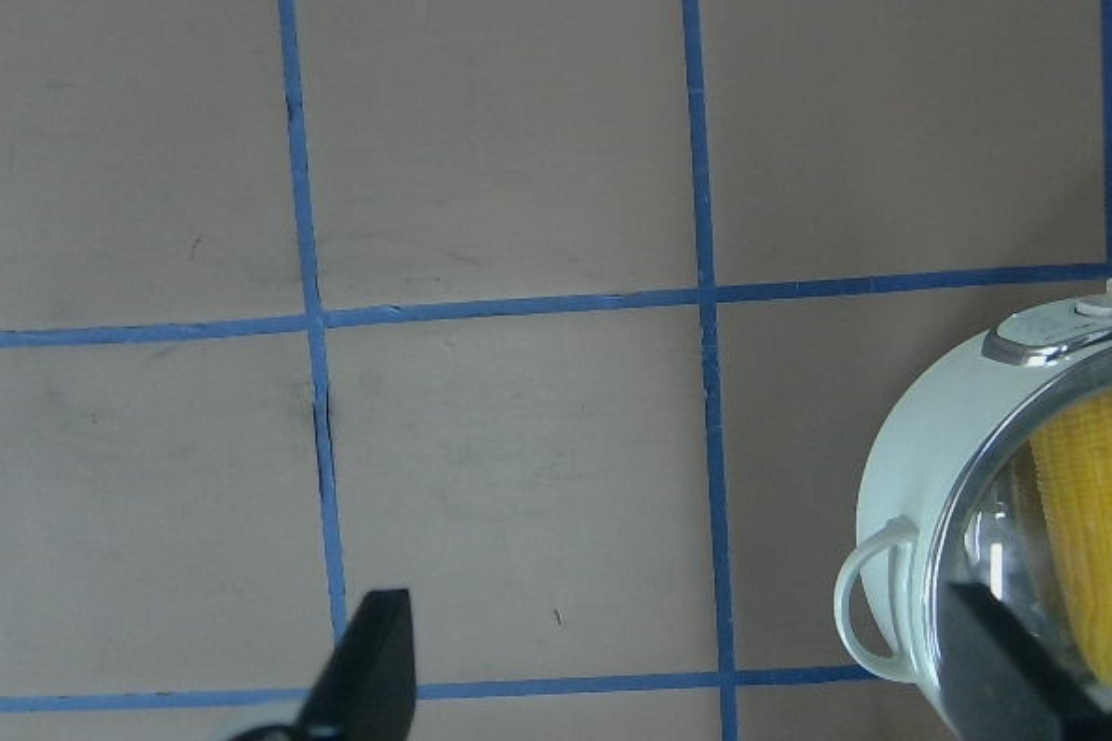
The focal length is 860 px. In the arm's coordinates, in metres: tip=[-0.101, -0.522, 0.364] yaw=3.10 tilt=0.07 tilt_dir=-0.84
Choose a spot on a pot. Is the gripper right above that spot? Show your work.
Pot: at (933, 463)
Where the gripper would land: (651, 356)
Gap right in the image: about 0.134 m
Gap up in the image: about -0.038 m
Image right, in the arm's axes = (cos(yaw), sin(yaw)) = (cos(3.10), sin(3.10)) = (-0.999, 0.042)
Image up, in the arm's axes = (-sin(yaw), cos(yaw)) = (-0.042, -0.999)
Move = gap right * image right + gap up * image up = 0.134 * (-0.999, 0.042) + (-0.038) * (-0.042, -0.999) = (-0.132, 0.044) m
Goal = tip + move = (-0.101, -0.522) + (-0.132, 0.044) = (-0.233, -0.478) m
Length of the move = sqrt((-0.132)^2 + 0.044^2) = 0.139 m
Lined up (within 0.02 m)? 0.139 >= 0.02, so no
